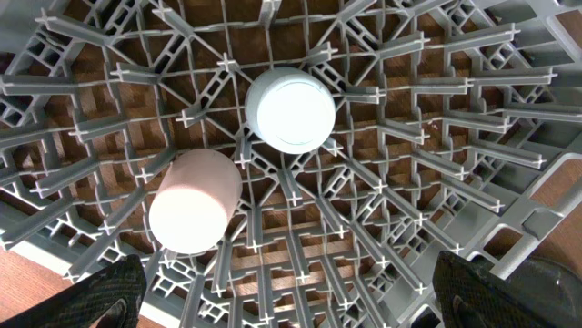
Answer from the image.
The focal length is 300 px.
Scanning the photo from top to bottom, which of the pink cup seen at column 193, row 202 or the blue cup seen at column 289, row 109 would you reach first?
the blue cup
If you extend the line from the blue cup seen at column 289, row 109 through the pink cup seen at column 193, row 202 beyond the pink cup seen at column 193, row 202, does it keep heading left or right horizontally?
left
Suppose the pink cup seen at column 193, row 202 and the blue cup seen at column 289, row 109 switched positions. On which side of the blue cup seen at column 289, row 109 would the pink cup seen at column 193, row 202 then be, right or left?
right
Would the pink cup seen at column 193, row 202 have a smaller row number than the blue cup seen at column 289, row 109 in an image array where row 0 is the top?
no
